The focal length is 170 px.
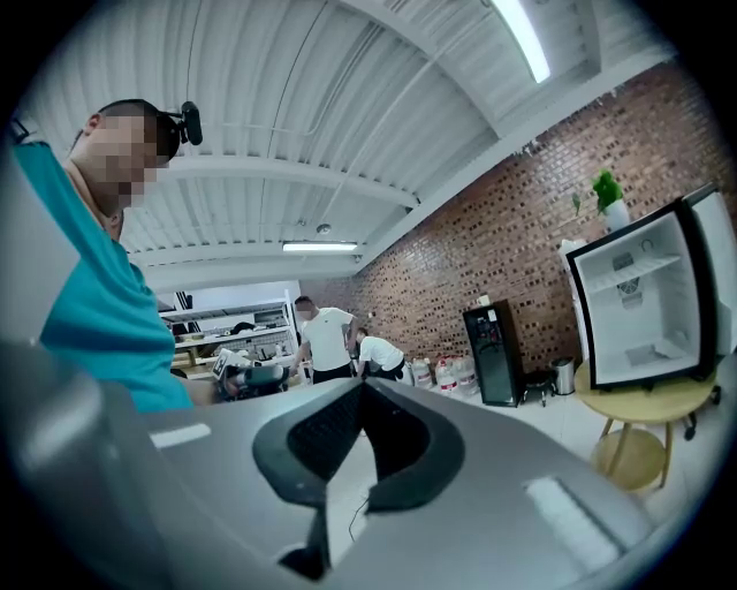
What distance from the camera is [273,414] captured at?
0.056 m

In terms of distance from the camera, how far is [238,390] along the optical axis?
22.7cm

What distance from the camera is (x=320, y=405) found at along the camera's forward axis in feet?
0.224

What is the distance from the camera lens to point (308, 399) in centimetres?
7.1

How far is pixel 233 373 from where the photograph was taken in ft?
0.776

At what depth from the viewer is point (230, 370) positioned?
0.791 ft
